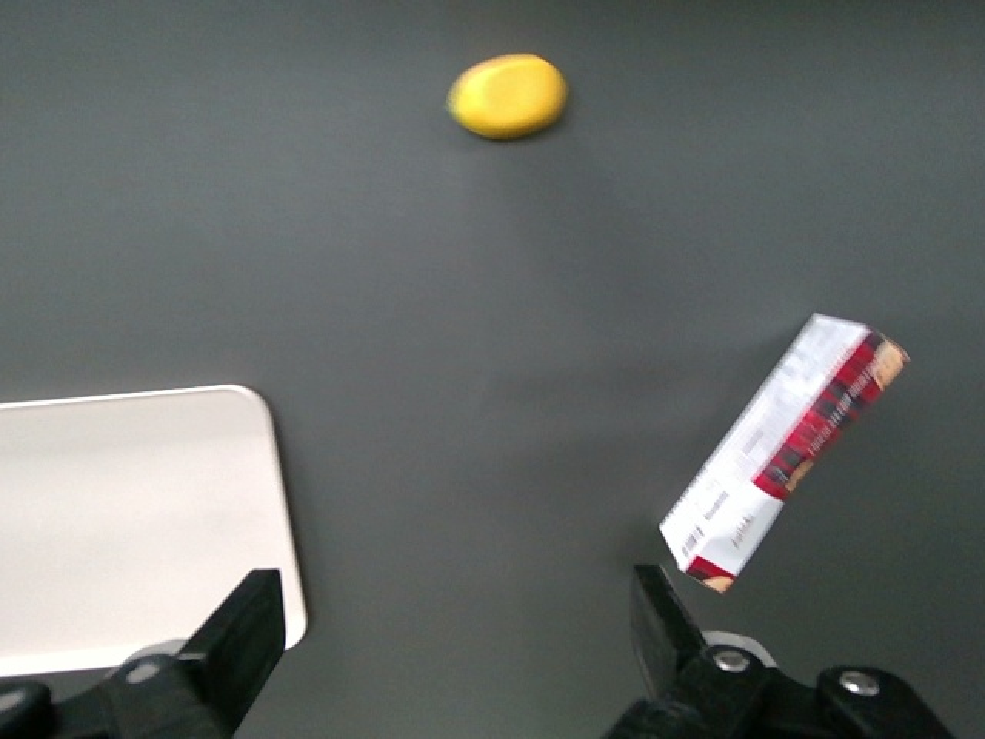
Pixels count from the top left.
**Compared with the jaws, is the red cookie box located at (787, 453) on the left or the right?
(A) left (B) right**
(B)

**Along the gripper's pointing direction, how far is the fingertip plane from the red cookie box located at (787, 453)?
(A) 26 centimeters (B) 48 centimeters (C) 88 centimeters**
(A)

